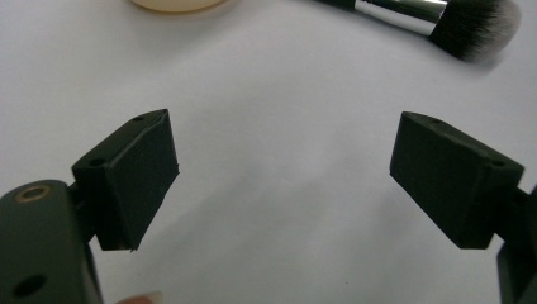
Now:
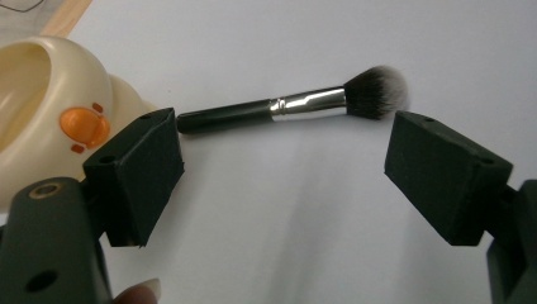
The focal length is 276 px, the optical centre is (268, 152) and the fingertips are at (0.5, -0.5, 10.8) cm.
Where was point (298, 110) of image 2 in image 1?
[385, 5]
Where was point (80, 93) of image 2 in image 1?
out of view
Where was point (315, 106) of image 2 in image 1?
[404, 7]
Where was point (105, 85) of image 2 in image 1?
out of view
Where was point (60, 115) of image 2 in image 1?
out of view
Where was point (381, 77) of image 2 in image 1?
[497, 5]
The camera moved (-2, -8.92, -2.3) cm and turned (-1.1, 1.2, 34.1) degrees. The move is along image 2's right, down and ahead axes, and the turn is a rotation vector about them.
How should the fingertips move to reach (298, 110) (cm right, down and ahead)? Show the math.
Same point in image 1: (385, 5)
Lens distortion: small
Corrected for the turn = (385, 5) rotated by (1.1, -1.2, -34.1) degrees = (276, -40)
Parallax in y = -40 − 110 = -150 px
Pixels from centre = -40 − 152 = -192 px
Depth = (focal length × move down − pixels from centre × move ahead) / parallax = (276 × (-8.92) − (-192) × (-2.3)) / (-150) = (-2461.92 − 441.6) / (-150) = -2903.52 / (-150) = 19.4 cm
Right of the camera = (x − centre x) × depth / focal length = (298 − 268) × 19.4 / 276 = 2.1 cm
Down from the camera = (y − centre y) × depth / focal length = (110 − 152) × 19.4 / 276 = -3.0 cm
From the fingertips = (right, down, depth) − fingertips = (2.1, -3.0, 19.4) − (0.5, -0.5, 10.8) = (1.6, -2.5, 8.6) cm
Between the fingers? no
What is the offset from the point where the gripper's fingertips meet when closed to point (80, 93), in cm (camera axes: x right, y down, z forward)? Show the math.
Same point in image 1: out of view, so can't triangulate
Depth by eye ≈ 13.6 cm
Right of the camera = (x − centre x) × depth / focal length = (80 − 268) × 13.6 / 276 = -9.3 cm
Down from the camera = (y − centre y) × depth / focal length = (93 − 152) × 13.6 / 276 = -2.9 cm
From the fingertips = (right, down, depth) − fingertips = (-9.3, -2.9, 13.6) − (0.5, -0.5, 10.8) = (-9.8, -2.4, 2.8) cm
Between the fingers? no
